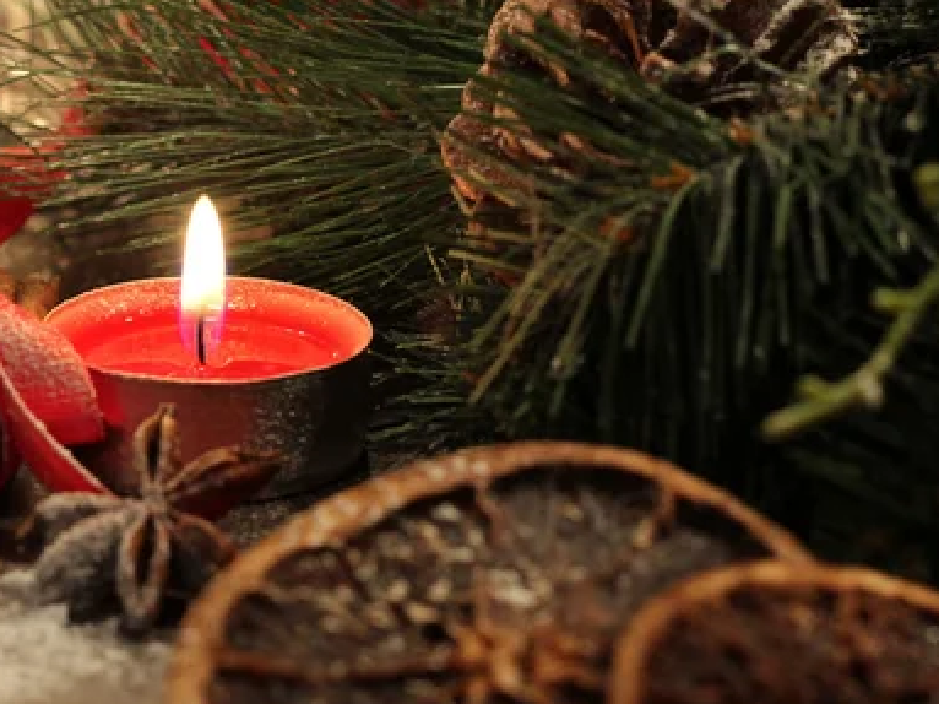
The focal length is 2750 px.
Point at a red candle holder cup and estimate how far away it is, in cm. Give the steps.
Pixel: (241, 381)
Endpoints: (47, 322), (366, 398)
Apparent span = sqrt((366 - 47)^2 + (398 - 322)^2) = 328 px
Actual span ≈ 4.1 cm
Distance from the camera = focal length * actual span / apparent span = 2750 * 4.1 / 328 = 34.4 cm
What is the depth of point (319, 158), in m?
0.362
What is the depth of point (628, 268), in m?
0.290
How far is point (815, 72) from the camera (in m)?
0.304
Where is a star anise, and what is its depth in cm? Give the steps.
Pixel: (143, 531)
Endpoints: (35, 599), (275, 457)
Apparent span = sqrt((275 - 35)^2 + (599 - 457)^2) = 279 px
Actual span ≈ 3.1 cm
Distance from the camera = focal length * actual span / apparent span = 2750 * 3.1 / 279 = 30.6 cm
